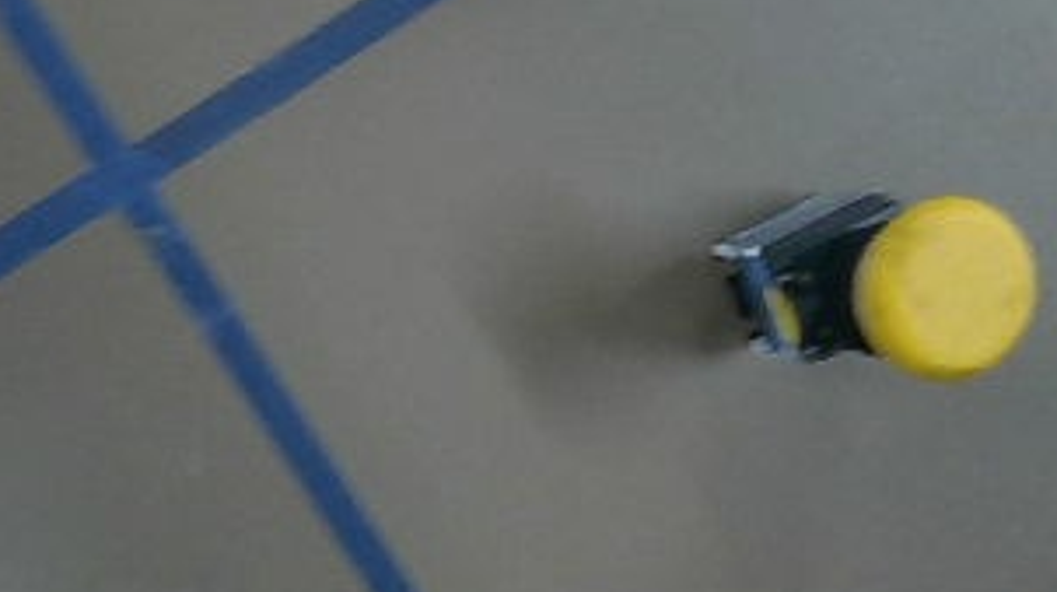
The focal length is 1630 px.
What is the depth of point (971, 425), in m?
0.427
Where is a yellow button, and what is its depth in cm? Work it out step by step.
Pixel: (946, 278)
Endpoints: (881, 356), (1014, 222)
Span in pixels = sqrt((1014 - 881)**2 + (356 - 222)**2) = 189 px
True span ~ 3.9 cm
Distance = focal length * true span / span in pixels = 1630 * 3.9 / 189 = 33.6 cm
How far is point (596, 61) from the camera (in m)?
0.391
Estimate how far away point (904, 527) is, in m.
0.427
